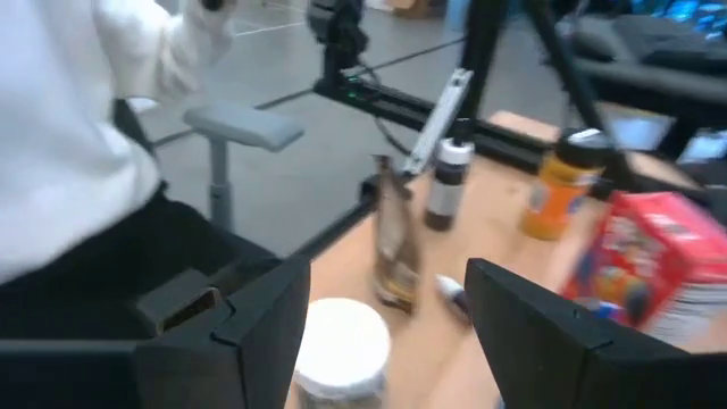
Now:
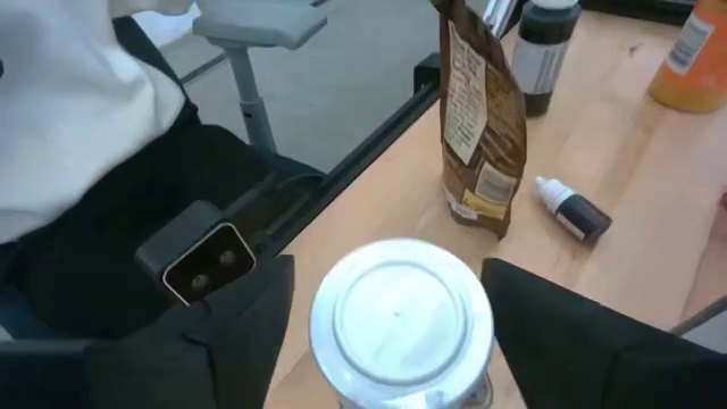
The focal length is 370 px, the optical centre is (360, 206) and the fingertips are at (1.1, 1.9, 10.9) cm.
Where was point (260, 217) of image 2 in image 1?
[235, 286]
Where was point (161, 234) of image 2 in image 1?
[160, 291]
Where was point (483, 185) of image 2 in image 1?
[399, 277]
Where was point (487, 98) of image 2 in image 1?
[404, 221]
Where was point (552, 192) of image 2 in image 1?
[449, 287]
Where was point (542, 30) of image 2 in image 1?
[447, 176]
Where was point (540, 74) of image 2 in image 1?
[445, 203]
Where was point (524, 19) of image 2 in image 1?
[436, 166]
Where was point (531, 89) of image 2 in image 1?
[439, 212]
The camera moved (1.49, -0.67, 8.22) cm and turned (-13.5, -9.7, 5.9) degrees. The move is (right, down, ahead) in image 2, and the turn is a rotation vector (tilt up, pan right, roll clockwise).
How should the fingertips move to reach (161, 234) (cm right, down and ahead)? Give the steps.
In image 1: (160, 291)
Lens distortion: small
Without the rotation = (160, 291) rotated by (13.5, 9.7, -5.9) degrees = (244, 215)
Shift in x = 244 − 161 = 83 px
Pixels from centre = 244 − 360 = -116 px
Depth = (focal length × move right − pixels from centre × move ahead) ÷ shift = (370 × 1.49 − (-116) × 8.22) ÷ 83 = (551.3 − (-953.52)) ÷ 83 = 1504.82 ÷ 83 = 18.1 cm
Right of the camera = (x − centre x) × depth ÷ focal length = (161 − 360) × 18.1 ÷ 370 = -9.7 cm
Down from the camera = (y − centre y) × depth ÷ focal length = (234 − 206) × 18.1 ÷ 370 = 1.4 cm
From the fingertips = (right, down, depth) − fingertips = (-9.7, 1.4, 18.1) − (1.1, 1.9, 10.9) = (-10.8, -0.5, 7.2) cm
If I closed now, would that point be between the fingertips? no
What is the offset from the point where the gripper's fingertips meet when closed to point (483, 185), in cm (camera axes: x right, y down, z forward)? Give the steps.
In image 1: (399, 277)
Lens distortion: small
Without the rotation = (399, 277) rotated by (13.5, 9.7, -5.9) degrees = (466, 182)
Shift in x = 466 − 483 = -17 px
Pixels from centre = 466 − 360 = 106 px
Depth = (focal length × move right − pixels from centre × move ahead) ÷ shift = (370 × 1.49 − 106 × 8.22) ÷ (-17) = (551.3 − 871.32) ÷ (-17) = -320.02 ÷ (-17) = 18.8 cm
Right of the camera = (x − centre x) × depth ÷ focal length = (483 − 360) × 18.8 ÷ 370 = 6.2 cm
Down from the camera = (y − centre y) × depth ÷ focal length = (185 − 206) × 18.8 ÷ 370 = -1.1 cm
From the fingertips = (right, down, depth) − fingertips = (6.2, -1.1, 18.8) − (1.1, 1.9, 10.9) = (5.1, -3.0, 7.9) cm
If I closed now, would that point be between the fingertips? no
